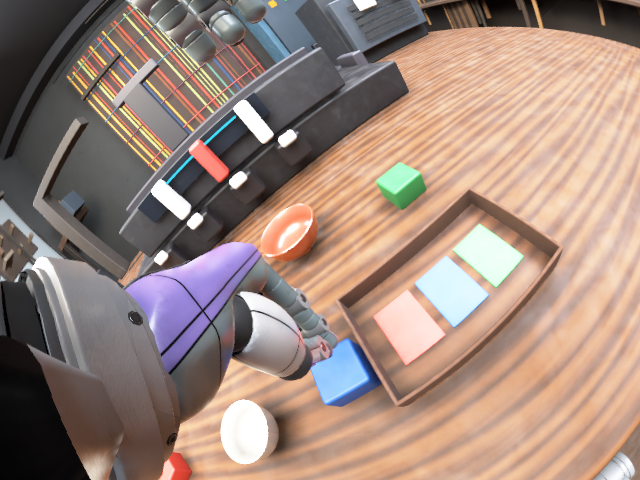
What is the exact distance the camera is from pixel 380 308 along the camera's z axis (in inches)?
9.84

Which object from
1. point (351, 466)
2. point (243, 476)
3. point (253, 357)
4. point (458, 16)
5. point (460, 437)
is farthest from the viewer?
point (458, 16)

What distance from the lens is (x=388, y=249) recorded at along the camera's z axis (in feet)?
0.989

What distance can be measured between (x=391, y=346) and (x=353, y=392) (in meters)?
0.058

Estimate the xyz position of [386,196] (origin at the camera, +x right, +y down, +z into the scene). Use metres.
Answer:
(0.095, -0.062, 0.344)

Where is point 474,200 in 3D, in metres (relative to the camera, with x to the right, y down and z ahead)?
(0.178, -0.045, 0.246)

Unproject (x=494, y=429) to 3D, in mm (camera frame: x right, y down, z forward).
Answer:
(140, 152, 122)

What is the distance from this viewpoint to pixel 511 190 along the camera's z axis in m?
0.240

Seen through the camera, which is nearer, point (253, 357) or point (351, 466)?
point (253, 357)

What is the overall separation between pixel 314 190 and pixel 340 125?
0.191 m

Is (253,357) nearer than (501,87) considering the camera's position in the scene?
Yes

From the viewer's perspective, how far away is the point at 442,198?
299 mm

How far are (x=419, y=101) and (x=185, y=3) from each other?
559 millimetres

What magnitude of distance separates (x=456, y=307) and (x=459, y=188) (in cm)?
17.0

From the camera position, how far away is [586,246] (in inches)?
5.81

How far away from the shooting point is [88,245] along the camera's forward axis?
1.060m

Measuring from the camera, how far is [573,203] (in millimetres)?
176

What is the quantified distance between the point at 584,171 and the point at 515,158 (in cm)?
10.7

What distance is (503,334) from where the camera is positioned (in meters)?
0.167

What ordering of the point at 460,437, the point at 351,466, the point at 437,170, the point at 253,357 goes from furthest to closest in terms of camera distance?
the point at 437,170
the point at 351,466
the point at 460,437
the point at 253,357

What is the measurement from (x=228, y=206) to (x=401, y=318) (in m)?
0.469

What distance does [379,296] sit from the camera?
26.0 cm

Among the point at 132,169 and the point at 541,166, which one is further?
the point at 132,169
